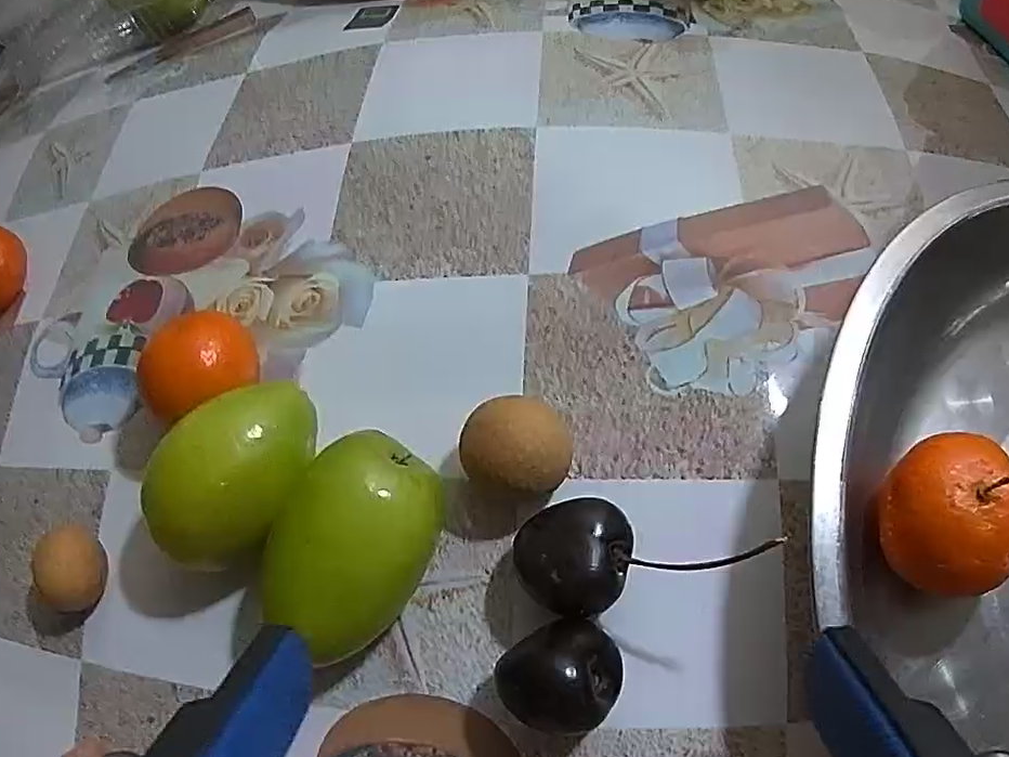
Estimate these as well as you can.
To crop away whatever lies beyond the orange at (955,510), on the side opposite the small dark round fruit at (558,681), which edge of the image would you trim, right or left? right
Drag the orange at (955,510) horizontally toward the nearest side edge of the frame. Which of its sides is at the front, left or right? right
